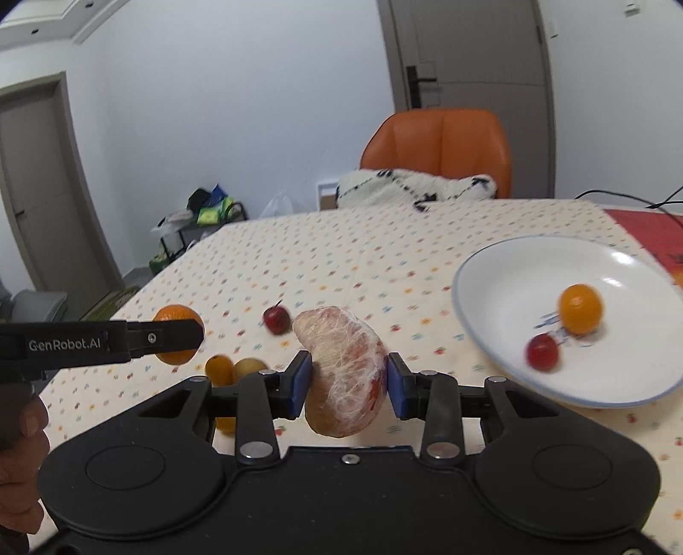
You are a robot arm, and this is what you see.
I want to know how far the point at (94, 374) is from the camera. 0.250m
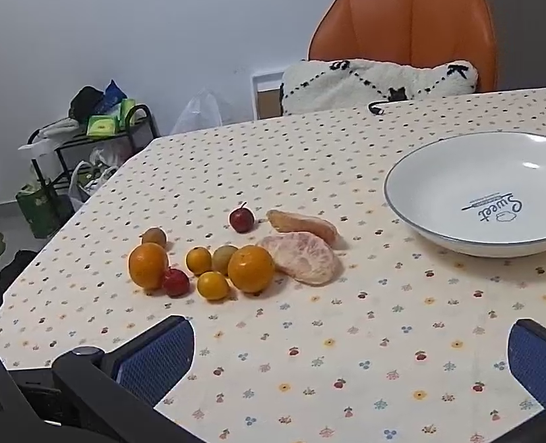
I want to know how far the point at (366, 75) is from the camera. 1.066m
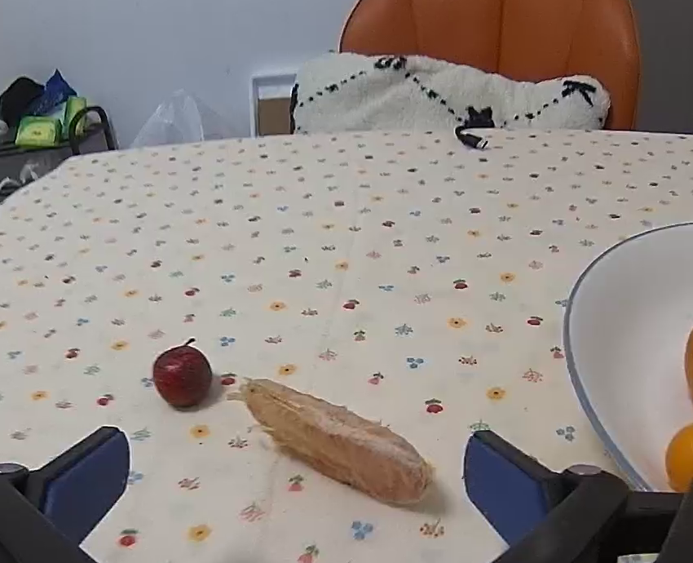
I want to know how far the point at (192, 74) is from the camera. 1.753m
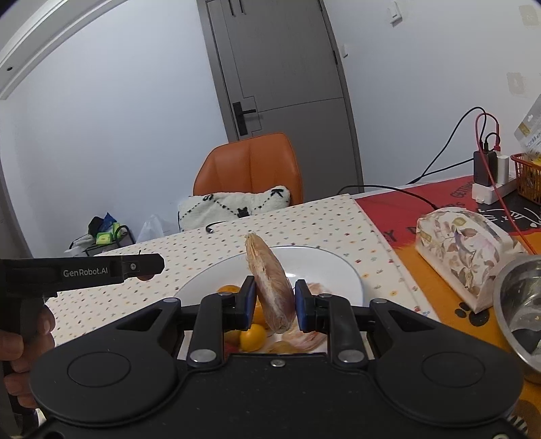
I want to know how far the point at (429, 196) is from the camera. 0.458m
